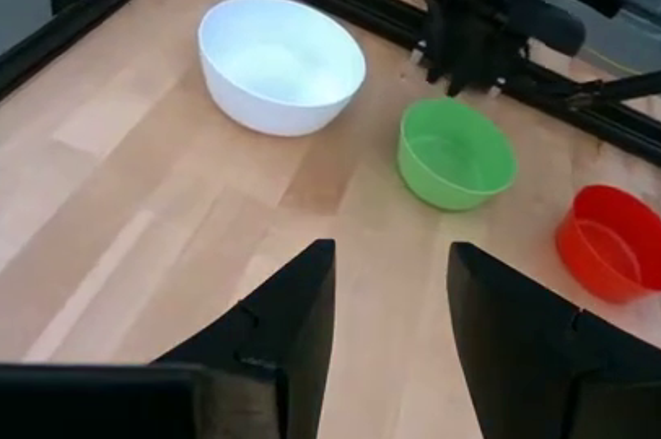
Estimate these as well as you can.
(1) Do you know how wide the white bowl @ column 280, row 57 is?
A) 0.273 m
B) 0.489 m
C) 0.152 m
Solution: C
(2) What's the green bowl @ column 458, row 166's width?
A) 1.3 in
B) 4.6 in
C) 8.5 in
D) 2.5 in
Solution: B
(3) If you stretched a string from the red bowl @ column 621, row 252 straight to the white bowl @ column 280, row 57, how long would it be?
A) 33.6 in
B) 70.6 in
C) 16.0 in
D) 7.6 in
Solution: C
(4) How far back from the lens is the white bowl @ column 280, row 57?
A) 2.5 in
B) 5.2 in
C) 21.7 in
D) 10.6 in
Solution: C
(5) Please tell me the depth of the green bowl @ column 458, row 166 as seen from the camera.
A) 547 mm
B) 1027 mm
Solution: A
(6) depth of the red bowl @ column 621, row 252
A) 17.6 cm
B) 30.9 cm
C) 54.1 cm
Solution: C
